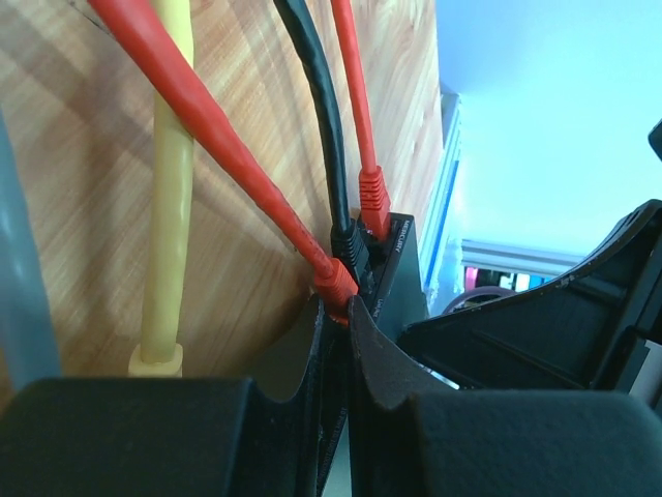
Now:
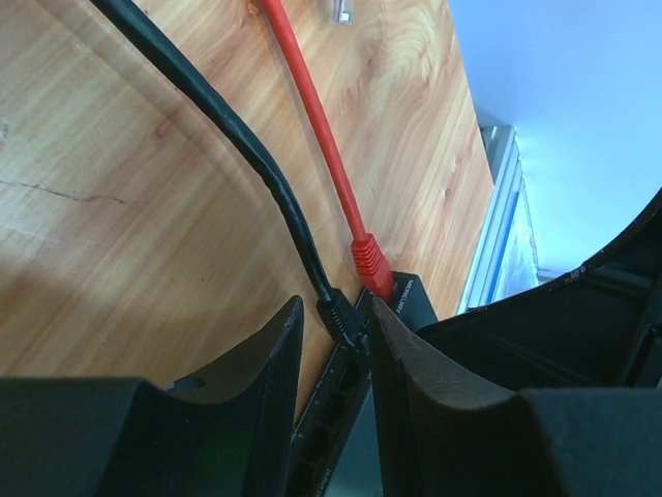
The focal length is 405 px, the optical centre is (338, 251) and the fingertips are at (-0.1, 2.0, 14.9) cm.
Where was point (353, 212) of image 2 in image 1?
[368, 140]
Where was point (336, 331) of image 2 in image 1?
[349, 264]
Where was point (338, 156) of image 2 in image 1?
[361, 75]
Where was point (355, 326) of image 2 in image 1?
[363, 261]
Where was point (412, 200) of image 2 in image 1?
[394, 145]
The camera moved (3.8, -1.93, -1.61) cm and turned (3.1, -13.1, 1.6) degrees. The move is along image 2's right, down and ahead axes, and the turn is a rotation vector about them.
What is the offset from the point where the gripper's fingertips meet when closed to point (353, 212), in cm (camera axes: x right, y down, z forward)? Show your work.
In image 1: (368, 140)
Lens distortion: small
Corrected for the turn = (368, 140) rotated by (-3.1, 13.1, -1.6) degrees = (460, 157)
Shift in x = 460 − 353 = 107 px
Pixels from centre = 460 − 338 = 122 px
Depth = (focal length × move right − pixels from centre × move ahead) ÷ shift = (405 × 3.8 − 122 × (-1.61)) ÷ 107 = (1539 − (-196.42)) ÷ 107 = 1735.42 ÷ 107 = 16.2 cm
Right of the camera = (x − centre x) × depth ÷ focal length = (353 − 338) × 16.2 ÷ 405 = 0.6 cm
Down from the camera = (y − centre y) × depth ÷ focal length = (212 − 251) × 16.2 ÷ 405 = -1.6 cm
Offset = (right, down, depth) − fingertips = (0.6, -1.6, 16.2) − (-0.1, 2.0, 14.9) = (0.7, -3.6, 1.3) cm
Between the fingers? no
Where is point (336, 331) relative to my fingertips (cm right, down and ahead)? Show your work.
In image 1: (349, 264)
Lens distortion: small
Corrected for the turn = (349, 264) rotated by (-3.1, 13.1, -1.6) degrees = (445, 285)
Shift in x = 445 − 336 = 109 px
Pixels from centre = 445 − 338 = 107 px
Depth = (focal length × move right − pixels from centre × move ahead) ÷ shift = (405 × 3.8 − 107 × (-1.61)) ÷ 109 = (1539 − (-172.27)) ÷ 109 = 1711.27 ÷ 109 = 15.7 cm
Right of the camera = (x − centre x) × depth ÷ focal length = (336 − 338) × 15.7 ÷ 405 = -0.1 cm
Down from the camera = (y − centre y) × depth ÷ focal length = (331 − 251) × 15.7 ÷ 405 = 3.1 cm
Offset = (right, down, depth) − fingertips = (-0.1, 3.1, 15.7) − (-0.1, 2.0, 14.9) = (0.0, 1.1, 0.8) cm
Between the fingers? maybe
